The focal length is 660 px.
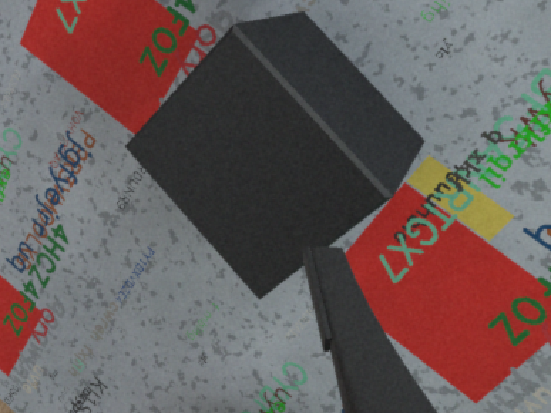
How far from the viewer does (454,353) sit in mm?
275

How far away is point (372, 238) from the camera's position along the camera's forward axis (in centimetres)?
27.1

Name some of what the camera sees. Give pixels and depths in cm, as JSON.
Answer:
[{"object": "block", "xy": [275, 147], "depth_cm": 19.3}]

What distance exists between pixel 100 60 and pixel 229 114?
0.387 ft

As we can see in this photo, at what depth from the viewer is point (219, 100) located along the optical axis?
0.636 ft

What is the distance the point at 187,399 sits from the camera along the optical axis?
328mm

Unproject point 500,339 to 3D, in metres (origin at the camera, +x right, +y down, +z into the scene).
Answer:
(0.084, 0.050, 0.267)

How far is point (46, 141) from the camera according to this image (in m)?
0.308

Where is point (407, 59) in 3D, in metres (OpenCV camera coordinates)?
(0.047, -0.053, 0.245)

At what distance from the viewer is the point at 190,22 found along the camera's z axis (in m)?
0.267

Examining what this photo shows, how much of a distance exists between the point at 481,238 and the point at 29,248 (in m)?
0.218

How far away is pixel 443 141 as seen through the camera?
9.87 inches

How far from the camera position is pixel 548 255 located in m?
0.252
